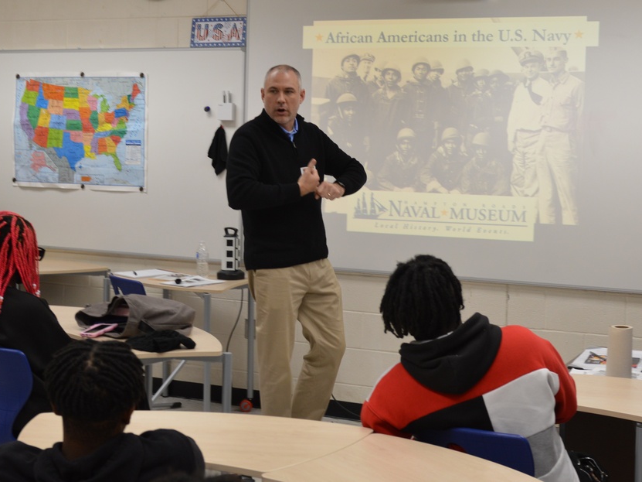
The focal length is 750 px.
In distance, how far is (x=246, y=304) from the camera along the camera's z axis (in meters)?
4.82

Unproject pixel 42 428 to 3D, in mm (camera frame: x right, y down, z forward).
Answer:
(-742, 498, 1979)

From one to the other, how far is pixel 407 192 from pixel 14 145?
2800mm

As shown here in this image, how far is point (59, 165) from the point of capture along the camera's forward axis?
5.12 metres

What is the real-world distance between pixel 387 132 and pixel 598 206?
122cm

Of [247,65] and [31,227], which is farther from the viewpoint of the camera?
[247,65]

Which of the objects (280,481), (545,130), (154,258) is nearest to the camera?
(280,481)

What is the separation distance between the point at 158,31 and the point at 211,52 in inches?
16.9

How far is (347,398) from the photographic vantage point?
4604 millimetres

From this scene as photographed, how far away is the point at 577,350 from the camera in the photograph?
415 centimetres

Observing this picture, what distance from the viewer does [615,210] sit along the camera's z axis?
4.01m

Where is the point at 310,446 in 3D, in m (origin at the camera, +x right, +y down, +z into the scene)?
(-0.03, 0.52, 1.89)

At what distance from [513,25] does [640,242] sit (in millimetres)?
1344

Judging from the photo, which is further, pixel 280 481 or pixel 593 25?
pixel 593 25

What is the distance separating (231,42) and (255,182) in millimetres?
1808

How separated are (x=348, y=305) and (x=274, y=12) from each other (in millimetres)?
1817

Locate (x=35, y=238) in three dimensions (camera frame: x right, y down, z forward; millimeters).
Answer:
(-1061, -9, 2759)

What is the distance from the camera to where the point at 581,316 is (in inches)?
162

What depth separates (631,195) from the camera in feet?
13.0

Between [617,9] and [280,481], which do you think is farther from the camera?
[617,9]

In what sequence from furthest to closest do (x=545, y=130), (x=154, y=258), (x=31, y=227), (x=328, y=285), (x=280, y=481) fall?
(x=154, y=258) → (x=545, y=130) → (x=328, y=285) → (x=31, y=227) → (x=280, y=481)

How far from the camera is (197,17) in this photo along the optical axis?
474 centimetres

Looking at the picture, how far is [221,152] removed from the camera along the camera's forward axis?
4.70 meters
